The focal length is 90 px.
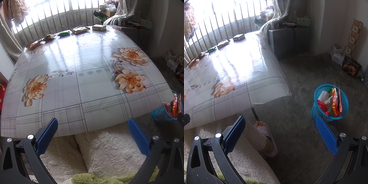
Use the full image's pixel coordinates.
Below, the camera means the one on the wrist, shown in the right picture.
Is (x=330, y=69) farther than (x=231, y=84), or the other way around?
(x=330, y=69)

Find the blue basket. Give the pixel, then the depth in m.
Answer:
(316, 105), 0.451 m

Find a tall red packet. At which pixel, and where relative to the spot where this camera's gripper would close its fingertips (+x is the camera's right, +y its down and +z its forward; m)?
(335,103), offset (0.340, 0.027, 0.297)

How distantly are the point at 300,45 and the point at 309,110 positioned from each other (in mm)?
869

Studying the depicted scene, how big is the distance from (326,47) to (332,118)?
123.9cm

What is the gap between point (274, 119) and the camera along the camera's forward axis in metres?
0.622

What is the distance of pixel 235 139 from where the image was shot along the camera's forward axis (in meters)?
0.073

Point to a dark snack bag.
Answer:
(351,67)

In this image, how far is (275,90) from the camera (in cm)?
16.4

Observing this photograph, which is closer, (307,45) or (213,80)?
(213,80)

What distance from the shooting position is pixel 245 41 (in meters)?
0.385

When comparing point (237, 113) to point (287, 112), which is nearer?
point (237, 113)

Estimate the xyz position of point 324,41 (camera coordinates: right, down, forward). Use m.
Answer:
(0.711, -0.772, 1.003)

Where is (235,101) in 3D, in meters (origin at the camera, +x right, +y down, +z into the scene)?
(-0.081, 0.018, 0.161)

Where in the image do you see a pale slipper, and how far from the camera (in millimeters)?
(264, 129), 508 millimeters

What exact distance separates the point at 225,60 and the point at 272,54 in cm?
17.9

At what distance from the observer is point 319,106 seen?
473mm

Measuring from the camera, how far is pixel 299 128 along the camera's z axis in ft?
1.847

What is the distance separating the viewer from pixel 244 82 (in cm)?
18.9

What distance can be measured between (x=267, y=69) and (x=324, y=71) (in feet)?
3.046

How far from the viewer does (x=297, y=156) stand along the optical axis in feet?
1.482
